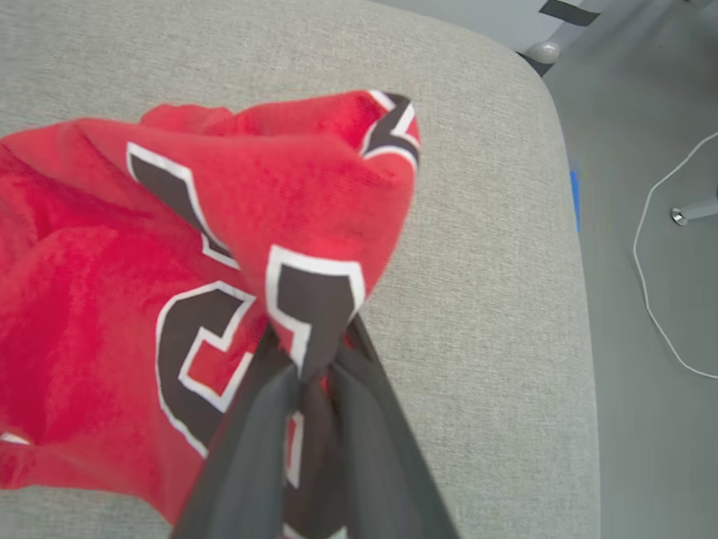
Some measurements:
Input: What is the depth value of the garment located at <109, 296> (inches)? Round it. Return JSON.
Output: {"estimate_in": 5}
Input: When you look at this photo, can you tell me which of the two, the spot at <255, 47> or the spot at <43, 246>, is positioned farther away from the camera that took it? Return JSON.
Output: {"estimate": "spot at <255, 47>"}
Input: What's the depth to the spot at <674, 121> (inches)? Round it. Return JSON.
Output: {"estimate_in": 45}
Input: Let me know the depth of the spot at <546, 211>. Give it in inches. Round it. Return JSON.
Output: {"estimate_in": 12}
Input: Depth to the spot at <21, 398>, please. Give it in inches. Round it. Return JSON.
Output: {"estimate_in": 5}
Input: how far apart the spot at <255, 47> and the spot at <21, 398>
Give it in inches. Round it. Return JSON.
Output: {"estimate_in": 10}
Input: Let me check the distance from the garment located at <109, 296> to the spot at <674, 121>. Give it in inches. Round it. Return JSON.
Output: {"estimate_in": 57}
